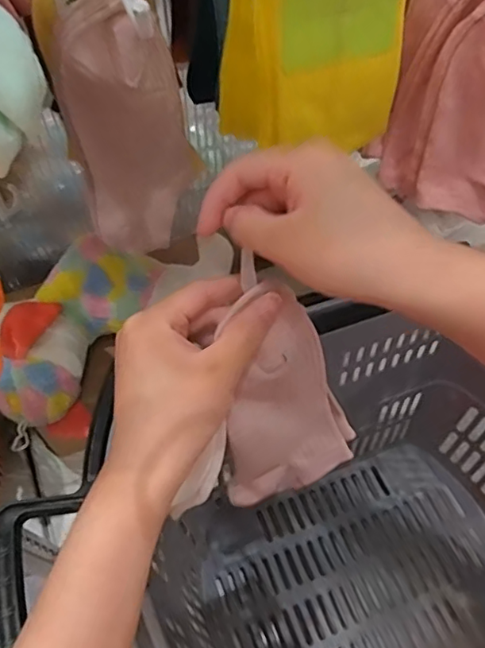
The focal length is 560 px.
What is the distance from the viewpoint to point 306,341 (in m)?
0.31

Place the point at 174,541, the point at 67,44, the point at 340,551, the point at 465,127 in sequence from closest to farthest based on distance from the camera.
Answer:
the point at 67,44, the point at 465,127, the point at 174,541, the point at 340,551

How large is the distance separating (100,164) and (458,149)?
237mm

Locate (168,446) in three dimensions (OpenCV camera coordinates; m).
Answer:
(-0.035, 0.058, 0.265)

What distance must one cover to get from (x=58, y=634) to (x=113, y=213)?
10.93 inches

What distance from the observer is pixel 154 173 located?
40.4cm

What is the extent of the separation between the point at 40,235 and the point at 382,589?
609 millimetres

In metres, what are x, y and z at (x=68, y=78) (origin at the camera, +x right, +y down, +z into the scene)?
(-0.097, -0.136, 0.310)

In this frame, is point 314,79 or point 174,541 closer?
point 314,79

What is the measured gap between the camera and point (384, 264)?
24.2cm

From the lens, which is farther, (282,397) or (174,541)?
(174,541)

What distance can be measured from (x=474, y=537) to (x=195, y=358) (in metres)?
0.60

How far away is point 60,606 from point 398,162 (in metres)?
0.34

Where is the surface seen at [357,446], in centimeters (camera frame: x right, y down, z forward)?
(15.2, 16.2, 74.0)

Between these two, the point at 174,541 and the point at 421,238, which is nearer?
the point at 421,238

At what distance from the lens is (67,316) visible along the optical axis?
1.872 ft

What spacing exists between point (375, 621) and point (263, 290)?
1.824 ft

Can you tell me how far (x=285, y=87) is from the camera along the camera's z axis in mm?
307

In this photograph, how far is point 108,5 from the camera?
0.961 ft

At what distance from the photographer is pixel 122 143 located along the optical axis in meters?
0.36

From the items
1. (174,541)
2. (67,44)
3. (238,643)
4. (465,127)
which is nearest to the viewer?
(67,44)

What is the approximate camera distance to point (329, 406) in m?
0.37

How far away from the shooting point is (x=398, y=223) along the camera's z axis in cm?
24.8
